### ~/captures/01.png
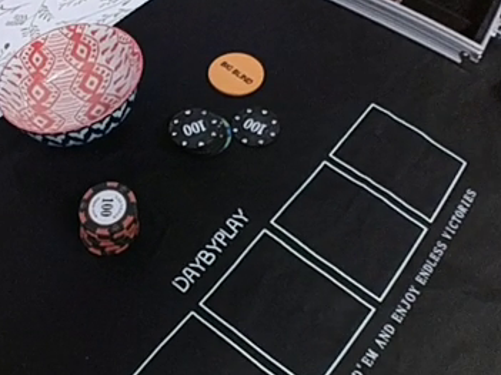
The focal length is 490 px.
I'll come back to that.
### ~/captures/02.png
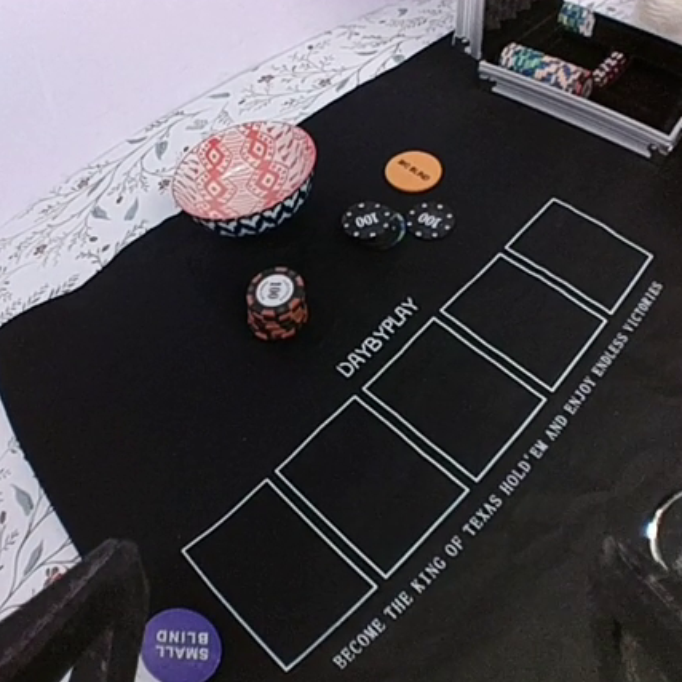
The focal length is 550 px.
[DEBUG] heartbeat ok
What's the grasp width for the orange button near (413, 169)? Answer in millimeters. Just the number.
51
